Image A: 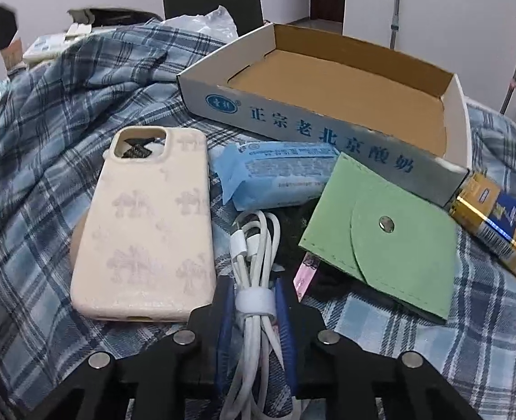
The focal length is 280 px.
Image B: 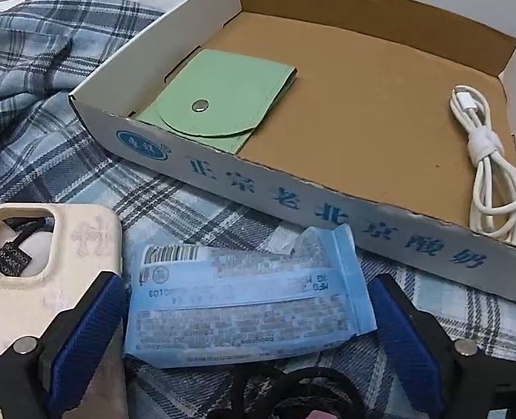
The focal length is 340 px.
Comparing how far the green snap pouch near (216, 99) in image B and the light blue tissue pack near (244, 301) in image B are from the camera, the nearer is the light blue tissue pack.
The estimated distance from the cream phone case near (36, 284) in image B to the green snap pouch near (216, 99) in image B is 5.4in.
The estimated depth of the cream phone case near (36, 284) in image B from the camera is 4.3in.
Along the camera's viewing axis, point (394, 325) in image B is 3.5in out.
